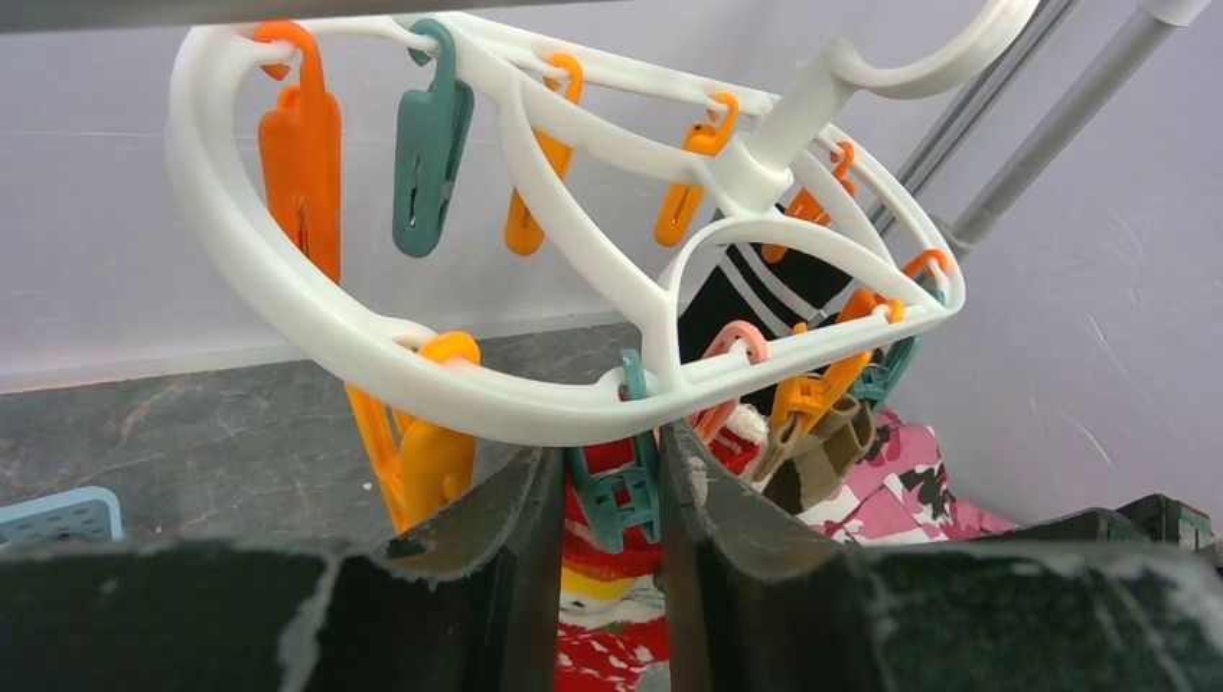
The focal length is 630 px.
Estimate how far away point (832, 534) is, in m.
0.60
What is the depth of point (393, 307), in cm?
65.2
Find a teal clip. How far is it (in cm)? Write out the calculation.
Pixel: (434, 111)
Edges: (397, 134), (465, 145)
Size in pixels = sqrt((465 - 397)^2 + (145 - 134)^2) = 69 px
Real size: about 1.9 cm
Distance = focal length * real size / size in pixels = 630 * 1.9 / 69 = 17.3 cm
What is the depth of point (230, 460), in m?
0.54
